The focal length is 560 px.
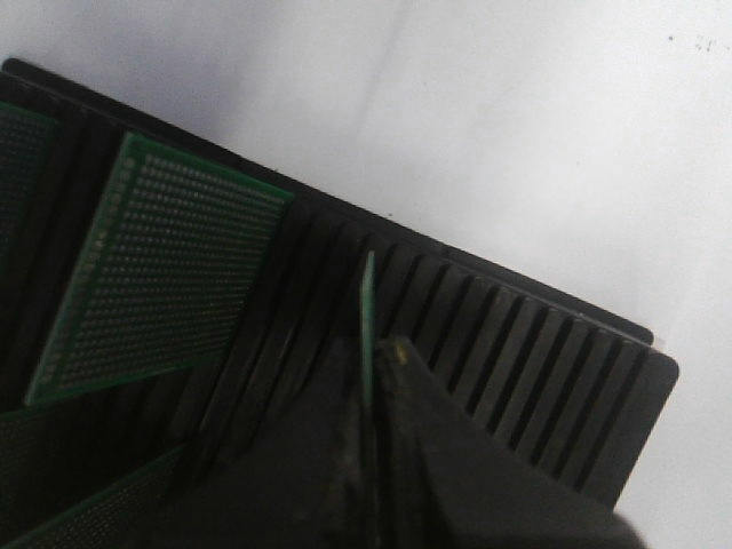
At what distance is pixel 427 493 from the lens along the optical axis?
0.065m

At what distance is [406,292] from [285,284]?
0.133 feet

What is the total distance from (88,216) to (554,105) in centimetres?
17.6

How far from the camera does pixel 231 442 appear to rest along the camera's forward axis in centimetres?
18.7

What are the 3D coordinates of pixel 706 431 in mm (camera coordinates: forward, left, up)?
(230, -138, -74)

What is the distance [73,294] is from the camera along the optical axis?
4.45 inches

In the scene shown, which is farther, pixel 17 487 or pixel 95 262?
pixel 17 487

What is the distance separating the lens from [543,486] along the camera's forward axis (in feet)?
0.212

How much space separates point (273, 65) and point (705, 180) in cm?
17.9

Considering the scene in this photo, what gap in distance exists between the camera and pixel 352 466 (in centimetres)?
7.8

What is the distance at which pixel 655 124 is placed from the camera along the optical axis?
0.229 metres

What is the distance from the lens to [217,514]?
5.6 cm

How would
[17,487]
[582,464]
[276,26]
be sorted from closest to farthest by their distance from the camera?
[17,487], [582,464], [276,26]

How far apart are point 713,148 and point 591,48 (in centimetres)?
6.5

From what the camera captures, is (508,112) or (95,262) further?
(508,112)

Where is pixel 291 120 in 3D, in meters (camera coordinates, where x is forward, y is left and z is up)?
(0.217, 0.029, 0.050)

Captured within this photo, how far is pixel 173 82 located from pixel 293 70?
4.5 centimetres

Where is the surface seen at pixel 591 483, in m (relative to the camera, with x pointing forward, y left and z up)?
(0.195, -0.077, -0.081)

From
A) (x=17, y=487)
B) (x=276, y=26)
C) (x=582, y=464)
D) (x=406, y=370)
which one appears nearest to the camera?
(x=406, y=370)

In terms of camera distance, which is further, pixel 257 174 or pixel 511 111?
pixel 511 111

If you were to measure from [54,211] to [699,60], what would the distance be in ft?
0.816

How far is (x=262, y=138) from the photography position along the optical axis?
216 millimetres

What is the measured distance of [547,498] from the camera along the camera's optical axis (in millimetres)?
61
